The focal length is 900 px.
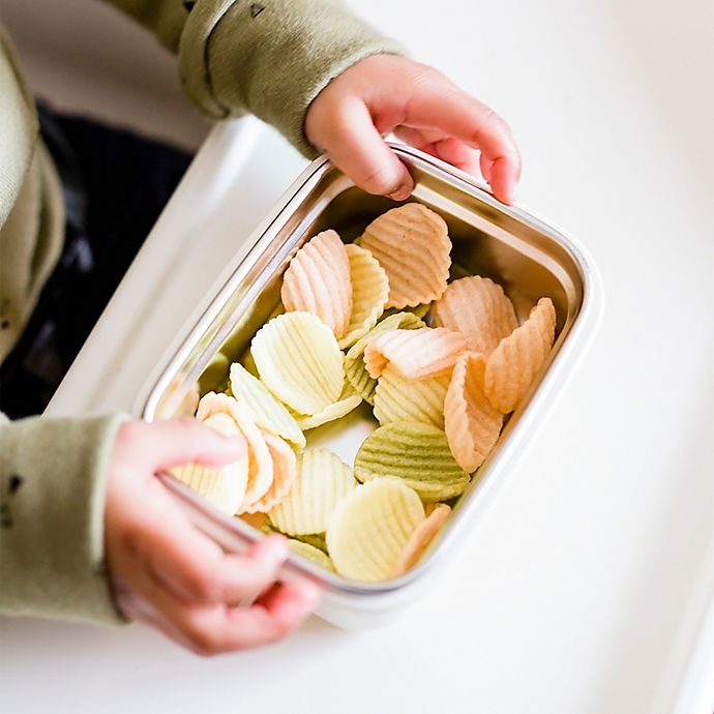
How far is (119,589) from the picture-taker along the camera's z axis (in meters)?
0.38

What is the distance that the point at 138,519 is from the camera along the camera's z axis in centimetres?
37

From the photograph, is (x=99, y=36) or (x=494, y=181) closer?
(x=494, y=181)

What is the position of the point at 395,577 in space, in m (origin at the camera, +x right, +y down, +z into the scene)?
(0.02, 0.09, 0.38)

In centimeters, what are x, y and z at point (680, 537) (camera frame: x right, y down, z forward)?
(17, 10, 48)

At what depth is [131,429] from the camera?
0.38 m

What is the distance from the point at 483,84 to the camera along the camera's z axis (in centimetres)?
61

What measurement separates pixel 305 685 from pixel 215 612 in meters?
0.10

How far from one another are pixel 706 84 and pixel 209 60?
333 millimetres

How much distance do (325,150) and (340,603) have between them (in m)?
0.25

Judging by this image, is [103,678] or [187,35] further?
[187,35]

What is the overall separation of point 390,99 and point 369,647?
0.97 ft

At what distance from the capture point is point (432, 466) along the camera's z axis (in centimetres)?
46

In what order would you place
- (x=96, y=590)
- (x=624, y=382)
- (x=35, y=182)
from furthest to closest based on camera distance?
1. (x=35, y=182)
2. (x=624, y=382)
3. (x=96, y=590)

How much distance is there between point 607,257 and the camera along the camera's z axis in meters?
0.56

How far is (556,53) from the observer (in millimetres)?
620

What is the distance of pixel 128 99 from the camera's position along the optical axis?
2.70ft

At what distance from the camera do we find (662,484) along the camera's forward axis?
49 centimetres

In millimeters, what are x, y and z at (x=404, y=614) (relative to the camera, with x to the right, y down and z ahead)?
(24, 131, 458)

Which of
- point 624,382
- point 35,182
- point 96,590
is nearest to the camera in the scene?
point 96,590

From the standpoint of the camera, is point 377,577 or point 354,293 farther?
point 354,293

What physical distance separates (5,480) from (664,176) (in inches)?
17.2

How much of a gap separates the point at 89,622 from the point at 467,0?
0.48 meters
